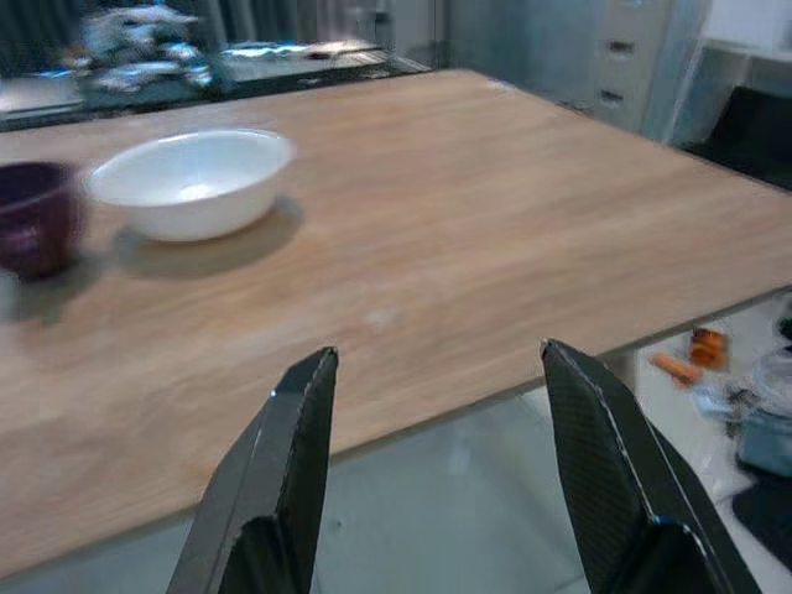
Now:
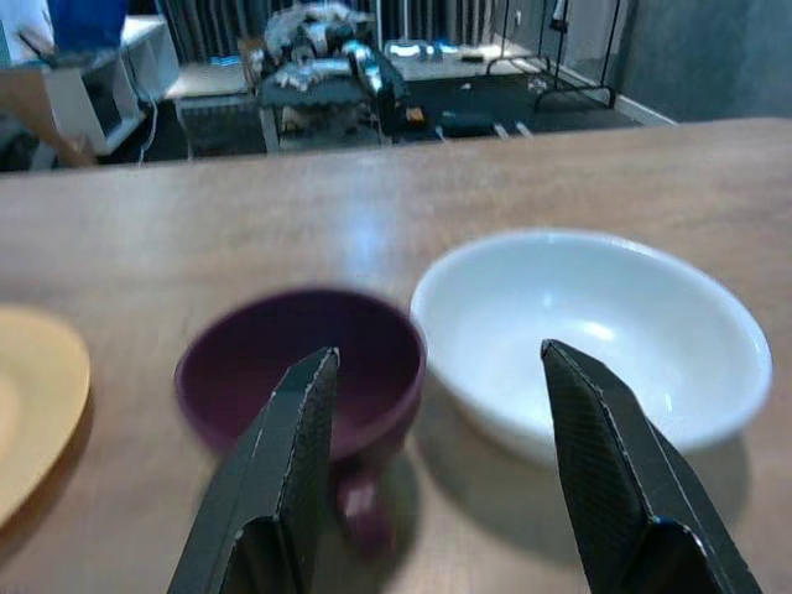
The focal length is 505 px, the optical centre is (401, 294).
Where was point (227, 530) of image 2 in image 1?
on the gripper
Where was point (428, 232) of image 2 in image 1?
hidden
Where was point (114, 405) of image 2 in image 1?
out of view
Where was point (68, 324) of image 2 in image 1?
out of view
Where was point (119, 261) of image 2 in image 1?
out of view
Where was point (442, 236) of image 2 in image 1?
hidden
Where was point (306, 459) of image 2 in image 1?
on the gripper
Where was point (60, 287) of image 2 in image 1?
out of view
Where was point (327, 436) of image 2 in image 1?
on the gripper
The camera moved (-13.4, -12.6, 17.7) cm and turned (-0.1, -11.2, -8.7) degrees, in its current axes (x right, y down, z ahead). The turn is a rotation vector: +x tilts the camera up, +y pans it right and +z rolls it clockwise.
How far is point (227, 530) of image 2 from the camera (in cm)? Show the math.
In image 1: it moves with the camera, so can't triangulate
Depth: about 6.4 cm
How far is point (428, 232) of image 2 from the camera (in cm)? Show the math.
In image 1: hidden, so can't triangulate
Depth: about 39.8 cm
